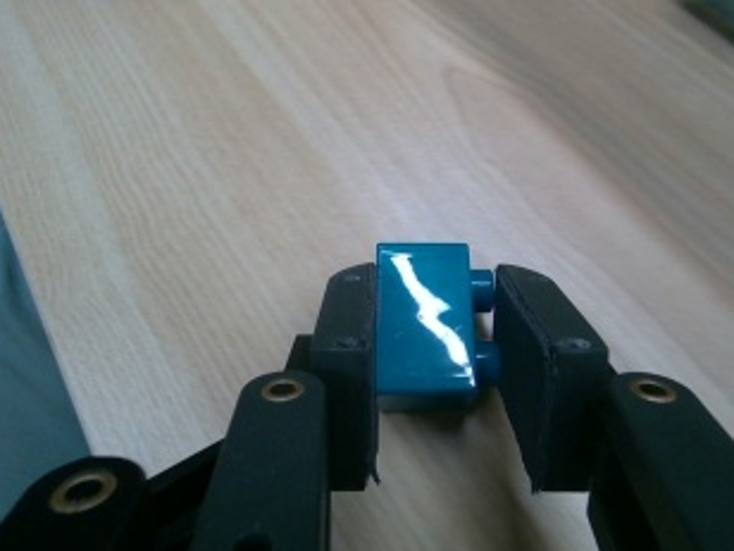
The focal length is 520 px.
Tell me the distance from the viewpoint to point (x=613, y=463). about 6.4cm
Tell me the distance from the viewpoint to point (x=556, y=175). about 13.1cm
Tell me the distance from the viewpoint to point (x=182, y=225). about 13.8cm
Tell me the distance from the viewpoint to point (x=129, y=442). about 11.4cm
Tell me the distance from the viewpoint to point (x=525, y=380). about 7.6cm
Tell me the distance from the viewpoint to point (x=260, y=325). about 12.3cm
